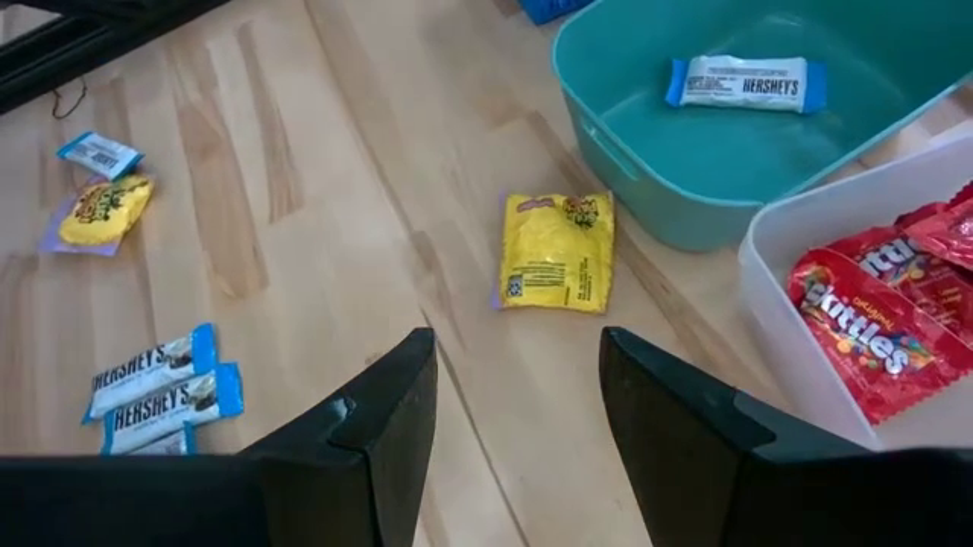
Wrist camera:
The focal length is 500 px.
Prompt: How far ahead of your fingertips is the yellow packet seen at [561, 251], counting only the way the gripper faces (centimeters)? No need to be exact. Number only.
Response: 17

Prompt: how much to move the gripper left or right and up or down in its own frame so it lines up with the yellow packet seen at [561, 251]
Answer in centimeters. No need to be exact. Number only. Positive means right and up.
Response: 3, -3

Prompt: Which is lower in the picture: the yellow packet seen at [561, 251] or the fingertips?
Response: the fingertips

